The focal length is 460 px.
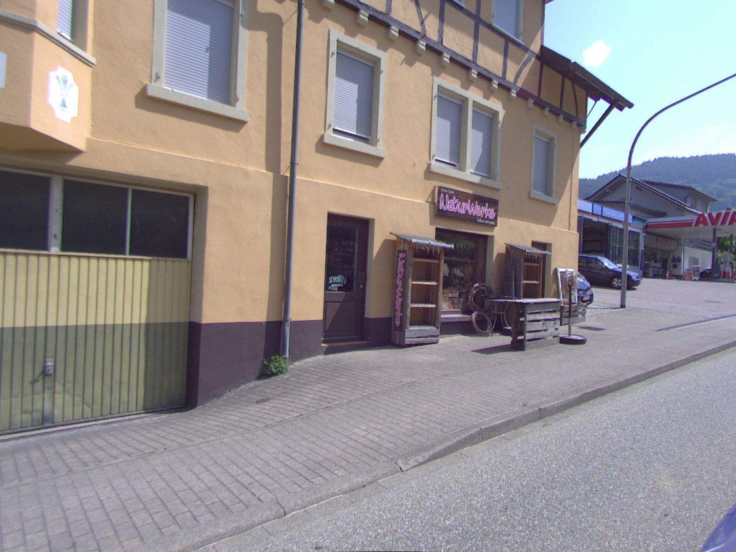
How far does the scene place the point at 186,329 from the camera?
20.9ft

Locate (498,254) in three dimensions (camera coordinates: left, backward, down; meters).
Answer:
(-2.98, -10.24, -0.48)

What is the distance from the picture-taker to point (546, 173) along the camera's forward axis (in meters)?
11.7

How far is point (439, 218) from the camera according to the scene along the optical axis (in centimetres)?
903

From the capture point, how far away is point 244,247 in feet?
21.6

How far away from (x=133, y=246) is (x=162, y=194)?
750mm

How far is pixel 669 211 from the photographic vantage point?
42.6 meters

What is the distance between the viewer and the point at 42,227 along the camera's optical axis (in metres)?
5.37

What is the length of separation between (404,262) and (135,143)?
444 cm

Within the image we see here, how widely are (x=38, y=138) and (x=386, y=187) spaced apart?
5.02m

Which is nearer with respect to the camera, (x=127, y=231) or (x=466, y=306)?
(x=127, y=231)

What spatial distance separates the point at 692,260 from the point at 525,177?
154 ft

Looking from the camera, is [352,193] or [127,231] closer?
[127,231]

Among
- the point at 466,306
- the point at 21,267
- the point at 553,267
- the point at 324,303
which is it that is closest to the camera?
the point at 21,267

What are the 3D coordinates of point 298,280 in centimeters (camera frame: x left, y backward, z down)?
(108, -715, 7)

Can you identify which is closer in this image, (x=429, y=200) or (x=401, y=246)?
(x=401, y=246)

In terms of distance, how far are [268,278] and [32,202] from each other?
2887 millimetres

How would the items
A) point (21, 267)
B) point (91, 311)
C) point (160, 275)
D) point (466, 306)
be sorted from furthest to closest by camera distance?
point (466, 306) → point (160, 275) → point (91, 311) → point (21, 267)

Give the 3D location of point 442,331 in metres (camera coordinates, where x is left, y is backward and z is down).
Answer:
(-1.52, -9.16, 1.07)

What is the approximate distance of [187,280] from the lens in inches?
251

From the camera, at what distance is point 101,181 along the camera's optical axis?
5.70m

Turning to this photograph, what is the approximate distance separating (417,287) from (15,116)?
6.16 meters

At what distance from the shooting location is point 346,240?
1033 centimetres
